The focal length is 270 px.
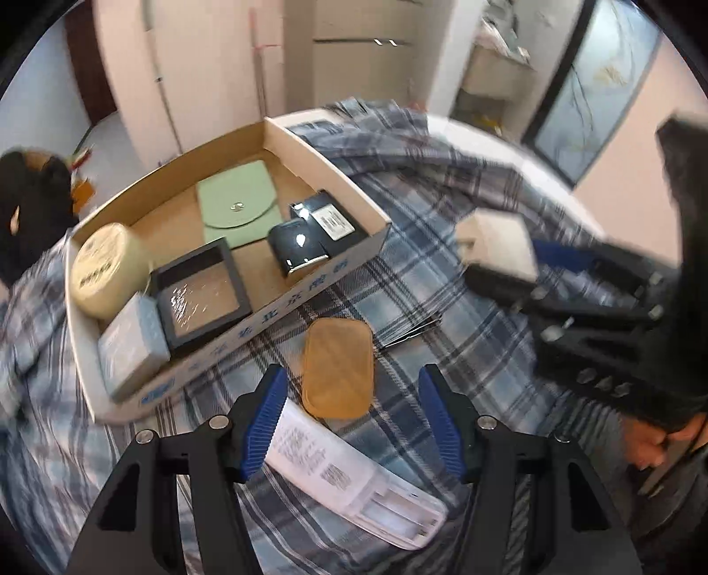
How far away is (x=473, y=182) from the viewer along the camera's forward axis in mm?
235

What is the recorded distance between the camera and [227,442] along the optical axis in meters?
0.064

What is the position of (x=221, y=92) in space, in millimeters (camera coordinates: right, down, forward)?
(-723, -1125, 1027)

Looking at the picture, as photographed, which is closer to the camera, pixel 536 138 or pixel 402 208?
pixel 402 208

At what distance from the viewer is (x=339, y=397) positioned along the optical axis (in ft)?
0.487

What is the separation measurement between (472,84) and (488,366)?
1.960m

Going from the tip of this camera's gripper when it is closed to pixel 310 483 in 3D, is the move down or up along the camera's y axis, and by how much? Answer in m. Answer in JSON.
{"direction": "down", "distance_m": 0.067}

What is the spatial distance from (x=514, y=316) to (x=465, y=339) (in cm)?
5.6

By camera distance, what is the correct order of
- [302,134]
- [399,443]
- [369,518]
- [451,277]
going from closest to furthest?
[369,518], [399,443], [451,277], [302,134]

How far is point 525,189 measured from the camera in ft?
0.708

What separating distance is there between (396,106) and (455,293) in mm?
257

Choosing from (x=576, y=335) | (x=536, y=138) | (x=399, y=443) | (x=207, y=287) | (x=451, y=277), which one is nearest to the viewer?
(x=576, y=335)

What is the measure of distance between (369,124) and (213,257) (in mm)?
238

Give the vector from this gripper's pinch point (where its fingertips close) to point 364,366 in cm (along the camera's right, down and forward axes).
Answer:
(0.6, 0.5, 2.7)

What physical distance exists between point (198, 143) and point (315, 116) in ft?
4.660

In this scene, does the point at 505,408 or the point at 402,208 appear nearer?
the point at 505,408

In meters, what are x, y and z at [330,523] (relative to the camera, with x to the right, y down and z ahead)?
(-0.014, 0.139, 0.125)

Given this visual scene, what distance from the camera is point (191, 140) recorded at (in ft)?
3.886

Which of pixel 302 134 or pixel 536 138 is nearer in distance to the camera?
pixel 302 134

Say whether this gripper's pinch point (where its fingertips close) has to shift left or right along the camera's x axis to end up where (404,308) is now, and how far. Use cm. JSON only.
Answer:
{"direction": "right", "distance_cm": 3.7}

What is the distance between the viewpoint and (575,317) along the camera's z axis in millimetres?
83

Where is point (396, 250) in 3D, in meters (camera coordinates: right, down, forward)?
(0.035, -0.040, 0.219)

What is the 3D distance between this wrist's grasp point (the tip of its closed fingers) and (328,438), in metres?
0.048

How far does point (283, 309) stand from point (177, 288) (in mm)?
95

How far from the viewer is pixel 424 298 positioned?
0.662ft

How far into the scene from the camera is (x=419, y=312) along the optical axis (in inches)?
7.72

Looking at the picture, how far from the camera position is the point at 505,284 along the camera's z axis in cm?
11.8
